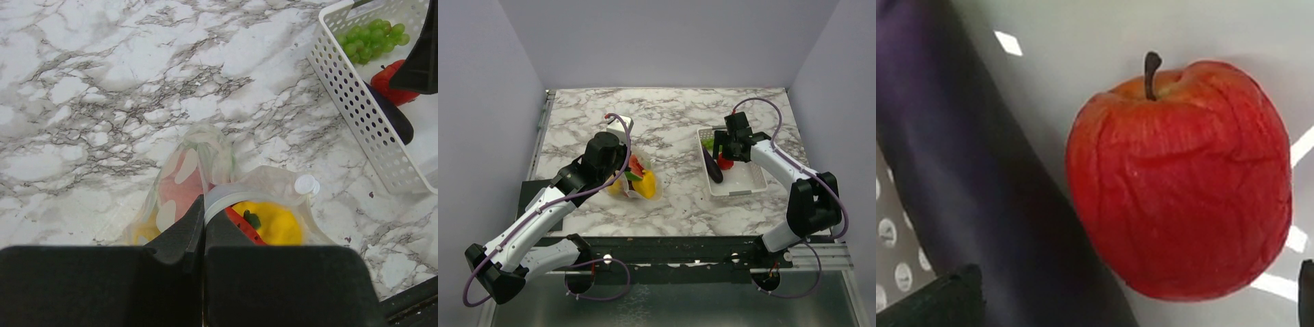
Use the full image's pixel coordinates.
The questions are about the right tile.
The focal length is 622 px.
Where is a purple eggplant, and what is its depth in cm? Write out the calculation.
Position in the image: (998, 244)
Edge pixels: (917, 236), (1040, 164)
Size in the image = √((1040 − 917)² + (236 − 164)²) = 143 px
Physical size ≈ 4.1 cm
Distance from the camera = focal length × physical size ÷ size in the image = 622 × 4.1 ÷ 143 = 17.8 cm
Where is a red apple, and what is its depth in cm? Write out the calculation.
Position in the image: (1180, 196)
Edge pixels: (1095, 247), (1277, 111)
Size in the image = √((1277 − 1095)² + (247 − 111)²) = 227 px
Physical size ≈ 6.0 cm
Distance from the camera = focal length × physical size ÷ size in the image = 622 × 6.0 ÷ 227 = 16.4 cm
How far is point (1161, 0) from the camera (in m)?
0.198
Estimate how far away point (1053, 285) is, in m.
0.183
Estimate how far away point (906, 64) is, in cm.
17.1
